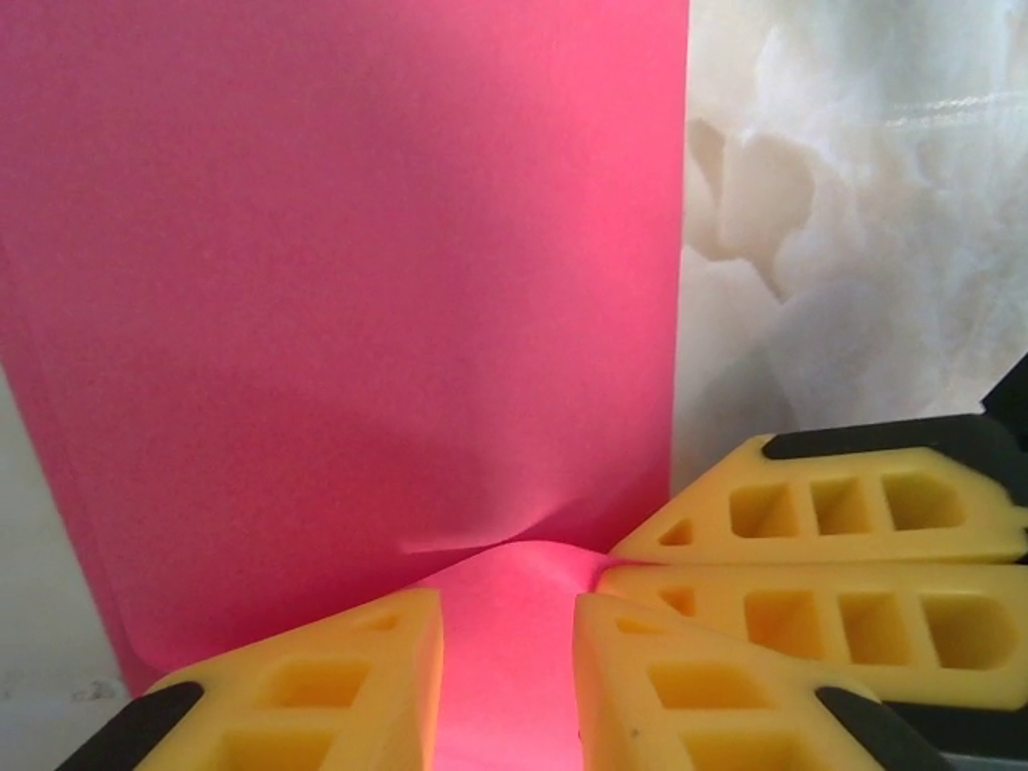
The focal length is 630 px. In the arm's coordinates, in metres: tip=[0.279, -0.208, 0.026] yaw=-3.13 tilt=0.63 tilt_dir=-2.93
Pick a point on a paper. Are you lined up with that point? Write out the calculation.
Paper: pixel (323, 289)
Going straight down, the gripper lands at: (489, 602)
Gap right in the picture ≈ -0.018 m
Gap up in the picture ≈ 0.049 m
Picture right, in the arm's axes = (cos(yaw), sin(yaw)) = (cos(-3.13), sin(-3.13)) = (-1.000, -0.012)
Picture up, in the arm's axes = (-sin(yaw), cos(yaw)) = (0.012, -1.000)
Move = gap right * picture right + gap up * picture up = -0.018 * (-1.000, -0.012) + 0.049 * (0.012, -1.000) = (0.019, -0.049) m
Target = tip + move = (0.279, -0.208) + (0.019, -0.049) = (0.298, -0.257) m
Length of the move = sqrt(0.019^2 + (-0.049)^2) = 0.053 m
Lined up (within 0.02 m)? 0.053 >= 0.02, so no
